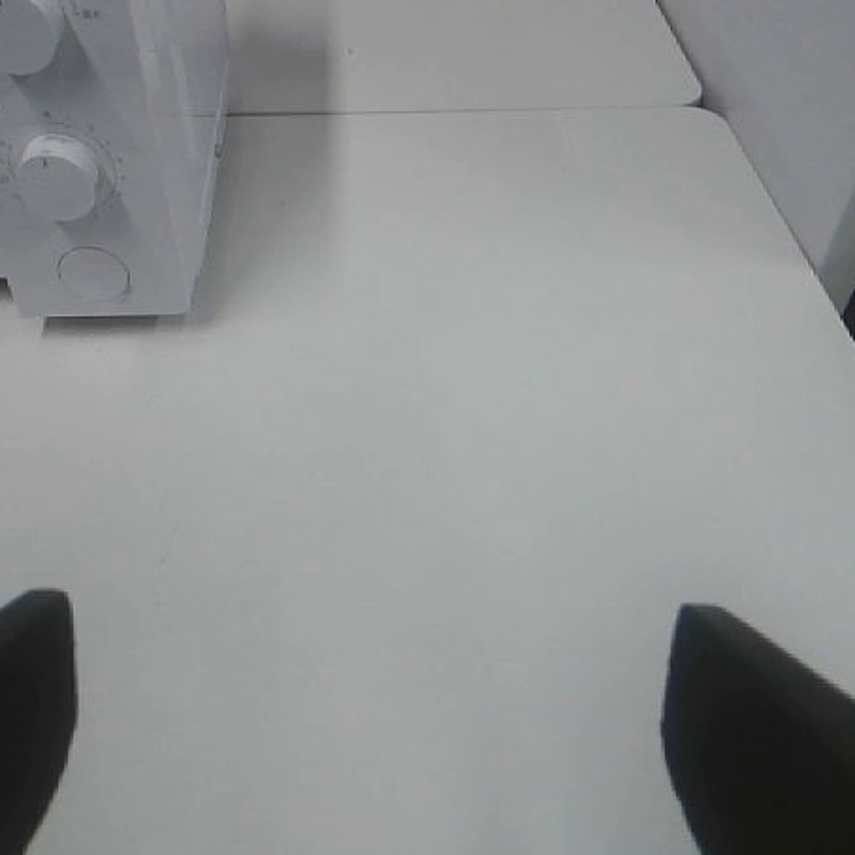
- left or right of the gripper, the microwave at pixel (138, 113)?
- Left.
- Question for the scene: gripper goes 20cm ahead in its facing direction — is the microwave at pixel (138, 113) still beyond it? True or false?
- True.
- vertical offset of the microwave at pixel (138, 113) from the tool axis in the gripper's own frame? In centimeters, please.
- Up: 4.7cm.
